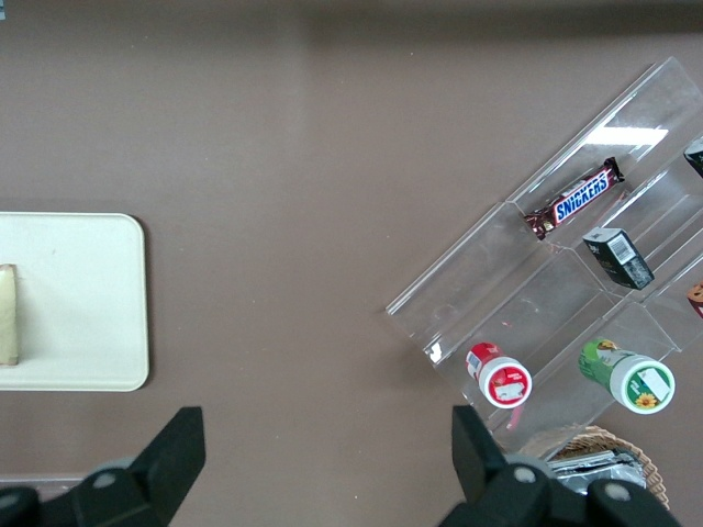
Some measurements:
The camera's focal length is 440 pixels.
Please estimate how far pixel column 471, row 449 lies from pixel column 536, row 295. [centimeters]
approx. 54.1 cm
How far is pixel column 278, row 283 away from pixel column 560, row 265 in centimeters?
approx. 39.5 cm
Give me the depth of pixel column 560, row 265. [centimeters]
approx. 60.8 cm
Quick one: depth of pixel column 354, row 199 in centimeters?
approx. 60.7 cm
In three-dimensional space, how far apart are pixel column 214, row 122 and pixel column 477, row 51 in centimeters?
approx. 36.8 cm
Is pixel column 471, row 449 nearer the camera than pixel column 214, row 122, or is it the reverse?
pixel column 471, row 449
